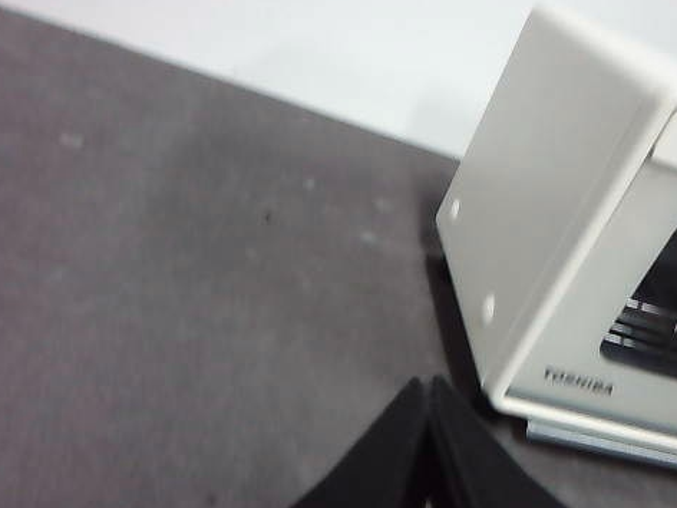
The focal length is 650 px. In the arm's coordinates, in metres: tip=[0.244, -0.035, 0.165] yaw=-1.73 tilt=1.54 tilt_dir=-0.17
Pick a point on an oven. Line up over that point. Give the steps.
Oven: pixel (633, 266)
Going straight down, the gripper lands: below the picture
Offset right in the picture ≈ 0.107 m
Offset up in the picture ≈ 0.172 m
Picture right, in the arm's axes = (cos(yaw), sin(yaw)) = (cos(-1.73), sin(-1.73)) = (-0.159, -0.987)
Picture up, in the arm's axes = (-sin(yaw), cos(yaw)) = (0.987, -0.159)
Move = offset right · picture right + offset up · picture up = 0.107 · (-0.159, -0.987) + 0.172 · (0.987, -0.159) = (0.153, -0.133) m
New position = tip + move = (0.244, -0.035) + (0.153, -0.133) = (0.397, -0.168) m
Length of the move = √(0.153² + (-0.133)²) = 0.203 m
Lined up to begin with (within 0.02 m)? 0.203 ≥ 0.02, so no
